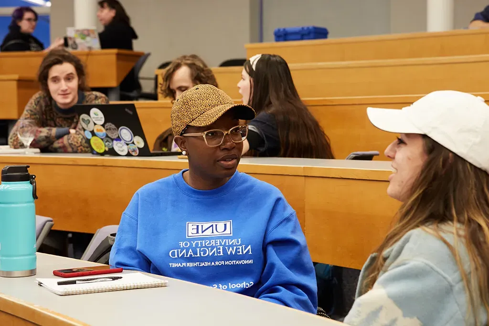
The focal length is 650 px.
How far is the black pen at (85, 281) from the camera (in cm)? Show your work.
Edges: (56, 283), (122, 277)
Physical span parallel to the image plane ~ 14.7 cm
Span in the image = sqrt((122 - 56)**2 + (283 - 277)**2) = 66 px
Distance = focal length * physical span / span in the image = 650 * 14.7 / 66 = 144.8 cm
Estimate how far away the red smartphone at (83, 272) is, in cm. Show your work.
Edges: (53, 274), (122, 268)
Physical span parallel to the image plane ~ 16.5 cm
Span in the image = sqrt((122 - 53)**2 + (274 - 268)**2) = 69 px
Distance = focal length * physical span / span in the image = 650 * 16.5 / 69 = 155.4 cm
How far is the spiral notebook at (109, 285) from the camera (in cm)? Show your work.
Edges: (43, 287), (162, 279)
Physical span parallel to the image plane ~ 26.2 cm
Span in the image = sqrt((162 - 43)**2 + (287 - 279)**2) = 119 px
Distance = focal length * physical span / span in the image = 650 * 26.2 / 119 = 143.1 cm
